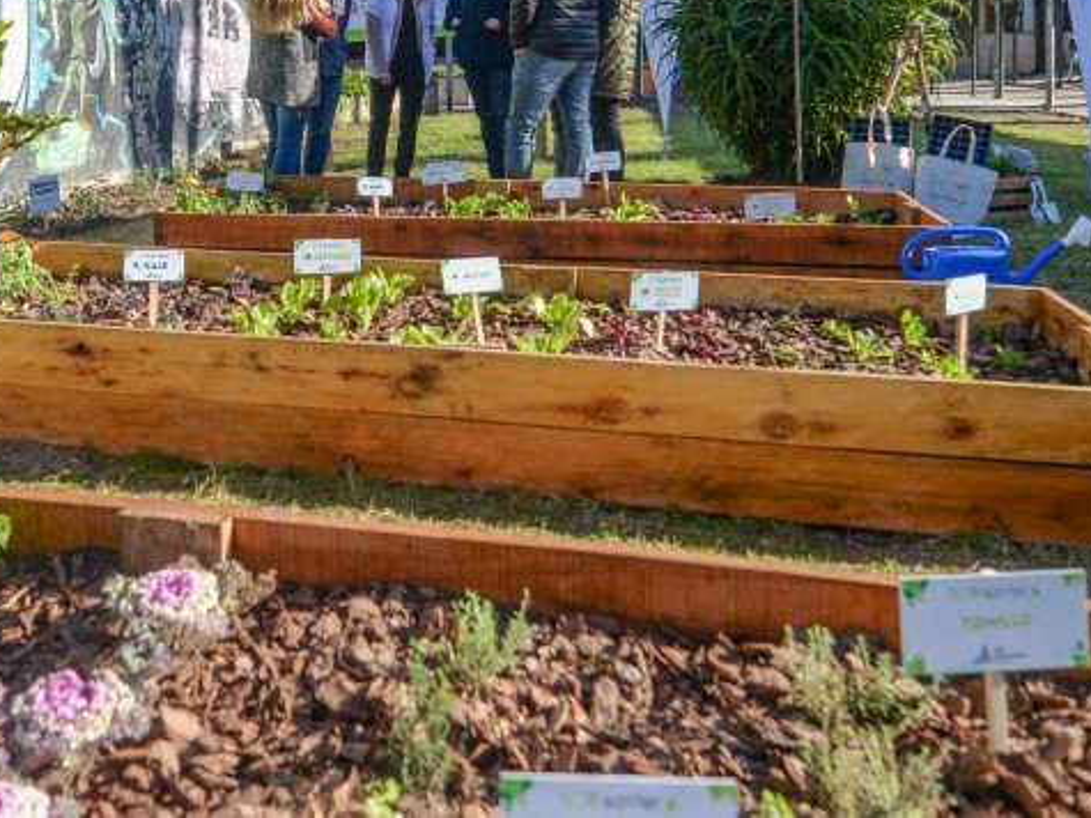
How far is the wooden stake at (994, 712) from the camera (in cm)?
216.2
